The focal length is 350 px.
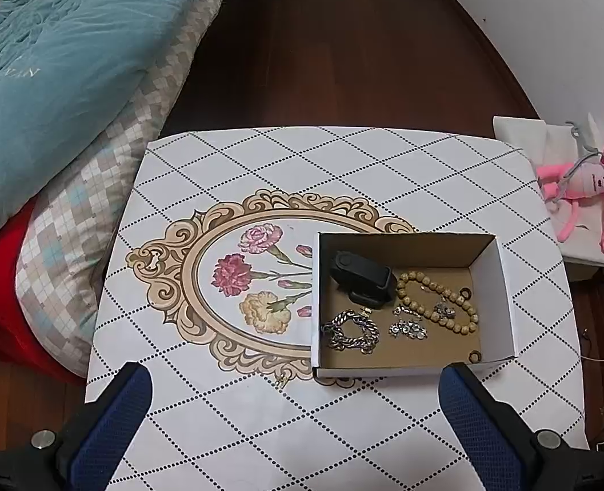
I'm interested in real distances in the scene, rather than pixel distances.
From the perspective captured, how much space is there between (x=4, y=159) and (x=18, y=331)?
0.240 m

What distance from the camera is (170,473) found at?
0.902ft

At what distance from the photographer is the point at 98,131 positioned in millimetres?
449

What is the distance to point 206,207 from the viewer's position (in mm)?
415

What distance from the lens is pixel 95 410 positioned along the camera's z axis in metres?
0.076

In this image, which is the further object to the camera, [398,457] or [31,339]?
[31,339]

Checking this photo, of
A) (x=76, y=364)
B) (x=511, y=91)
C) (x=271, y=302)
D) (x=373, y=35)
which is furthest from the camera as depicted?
(x=373, y=35)

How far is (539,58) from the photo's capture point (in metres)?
0.898

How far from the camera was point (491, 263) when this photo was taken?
1.008 ft

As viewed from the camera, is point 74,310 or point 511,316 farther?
point 74,310

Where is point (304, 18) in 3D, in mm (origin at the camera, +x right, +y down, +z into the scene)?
(21, -1109, 1449)

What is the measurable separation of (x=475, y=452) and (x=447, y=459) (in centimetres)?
26.2

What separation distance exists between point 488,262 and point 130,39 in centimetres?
59.3

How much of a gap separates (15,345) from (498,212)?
740 mm

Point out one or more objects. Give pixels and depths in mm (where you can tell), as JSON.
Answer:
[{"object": "patterned tabletop", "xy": [290, 474], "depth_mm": 276}, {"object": "black band", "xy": [361, 277]}, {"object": "beige bead bracelet", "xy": [438, 297]}, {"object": "silver chain bracelet", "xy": [350, 331]}, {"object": "shallow white cardboard box", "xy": [502, 291], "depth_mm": 285}, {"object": "teal duvet", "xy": [4, 91]}]

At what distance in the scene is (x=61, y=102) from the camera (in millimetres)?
364

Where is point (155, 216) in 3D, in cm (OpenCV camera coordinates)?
(-18.3, -3.8, 41.2)

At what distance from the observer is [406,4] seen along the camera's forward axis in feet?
5.054
